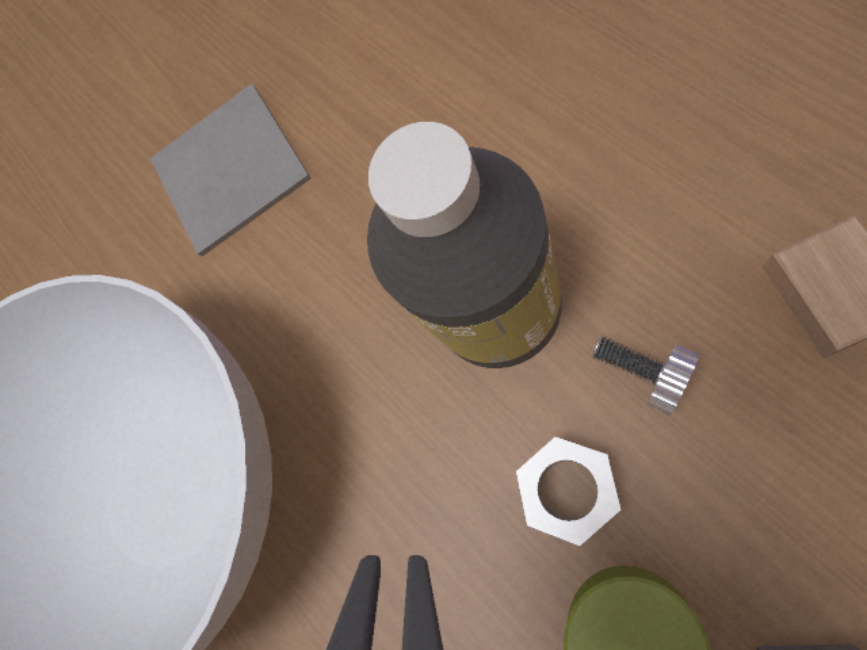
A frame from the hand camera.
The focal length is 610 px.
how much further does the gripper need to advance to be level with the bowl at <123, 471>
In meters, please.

0.176 m.

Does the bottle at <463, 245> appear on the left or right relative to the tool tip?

Right.

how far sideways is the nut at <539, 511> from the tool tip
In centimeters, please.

Right 5.0 cm.

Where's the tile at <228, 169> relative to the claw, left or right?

Left.

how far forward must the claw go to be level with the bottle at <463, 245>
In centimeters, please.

9.3 cm.

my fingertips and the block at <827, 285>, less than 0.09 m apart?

No.

